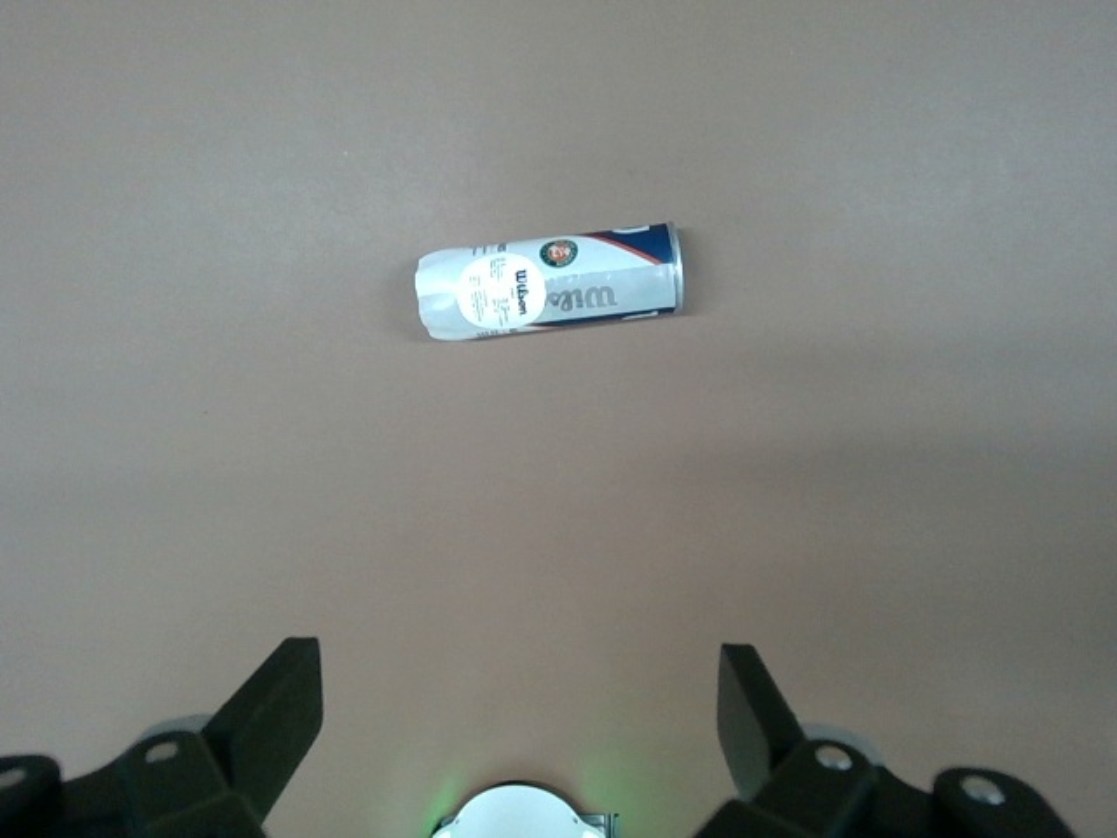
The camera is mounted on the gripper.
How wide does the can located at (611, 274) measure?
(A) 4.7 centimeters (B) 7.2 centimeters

(B)

